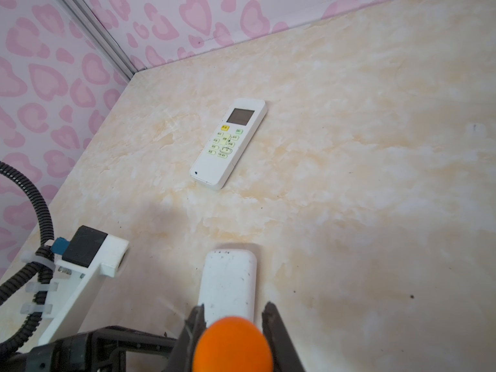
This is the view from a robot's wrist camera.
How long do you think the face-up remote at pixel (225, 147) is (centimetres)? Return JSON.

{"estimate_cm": 13.2}

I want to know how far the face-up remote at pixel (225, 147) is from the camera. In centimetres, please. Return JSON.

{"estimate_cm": 28.4}

